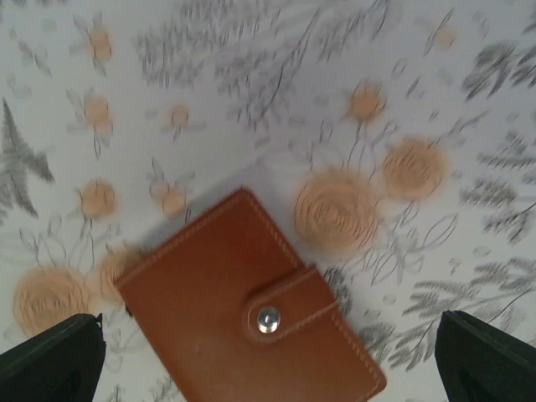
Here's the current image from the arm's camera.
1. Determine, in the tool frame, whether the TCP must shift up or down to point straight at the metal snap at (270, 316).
For pointing at the metal snap at (270, 316), the required vertical shift in gripper coordinates is down.
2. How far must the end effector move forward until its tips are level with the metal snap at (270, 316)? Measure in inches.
Close to 1.9 in.
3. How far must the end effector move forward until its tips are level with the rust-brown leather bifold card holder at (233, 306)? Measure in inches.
Close to 2.1 in.
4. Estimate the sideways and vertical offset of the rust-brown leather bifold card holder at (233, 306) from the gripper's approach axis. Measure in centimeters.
It's 1.8 cm left and 3.7 cm down in the gripper's frame.
